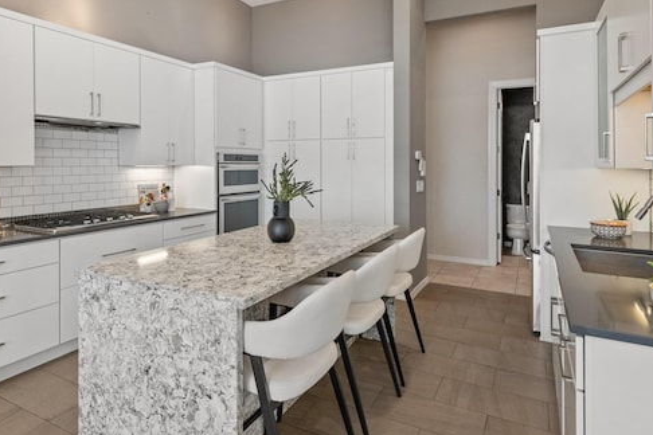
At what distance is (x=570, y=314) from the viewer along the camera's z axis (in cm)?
129

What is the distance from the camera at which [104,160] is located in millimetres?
3671

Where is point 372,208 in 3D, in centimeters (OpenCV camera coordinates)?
(46, -9, 433)

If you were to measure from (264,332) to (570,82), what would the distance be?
9.26ft

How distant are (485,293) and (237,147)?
295 centimetres

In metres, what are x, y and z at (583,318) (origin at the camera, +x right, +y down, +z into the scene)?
(0.72, 0.28, 1.25)

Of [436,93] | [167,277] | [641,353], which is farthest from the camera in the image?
[436,93]

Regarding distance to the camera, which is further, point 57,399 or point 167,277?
point 57,399

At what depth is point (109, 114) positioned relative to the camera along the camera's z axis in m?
3.32

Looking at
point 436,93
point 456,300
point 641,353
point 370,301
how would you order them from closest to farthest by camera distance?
point 641,353, point 370,301, point 456,300, point 436,93

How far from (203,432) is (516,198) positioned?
20.6 ft

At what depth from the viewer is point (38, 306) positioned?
2689mm

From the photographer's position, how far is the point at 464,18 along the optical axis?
14.6 feet

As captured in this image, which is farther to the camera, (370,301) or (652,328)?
(370,301)

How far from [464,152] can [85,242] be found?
14.9 ft

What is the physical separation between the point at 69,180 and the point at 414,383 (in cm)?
301

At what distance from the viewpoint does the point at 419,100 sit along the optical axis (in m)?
4.41

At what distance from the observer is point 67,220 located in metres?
3.11

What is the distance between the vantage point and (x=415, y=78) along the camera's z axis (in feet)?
13.9

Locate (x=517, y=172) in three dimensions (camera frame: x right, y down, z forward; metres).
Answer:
(2.94, -0.70, 6.74)

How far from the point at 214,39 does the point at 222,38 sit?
15 centimetres

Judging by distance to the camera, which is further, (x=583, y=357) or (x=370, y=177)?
(x=370, y=177)

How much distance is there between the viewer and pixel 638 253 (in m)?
2.30
